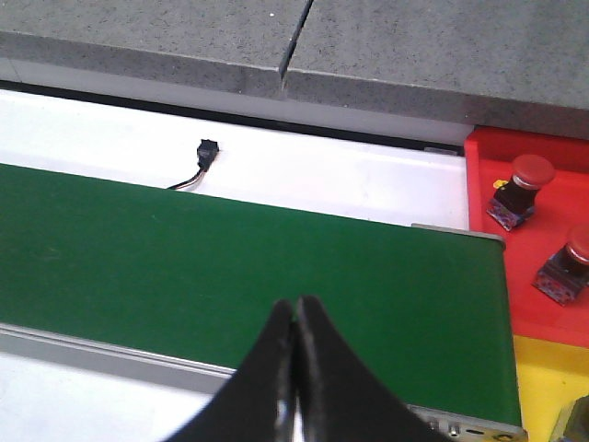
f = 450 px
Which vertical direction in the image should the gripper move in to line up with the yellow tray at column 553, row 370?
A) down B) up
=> A
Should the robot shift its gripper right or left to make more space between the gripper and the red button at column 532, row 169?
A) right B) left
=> B
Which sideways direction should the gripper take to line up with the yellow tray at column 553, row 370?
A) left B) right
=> B
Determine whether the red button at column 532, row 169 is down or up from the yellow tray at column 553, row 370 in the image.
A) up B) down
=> A
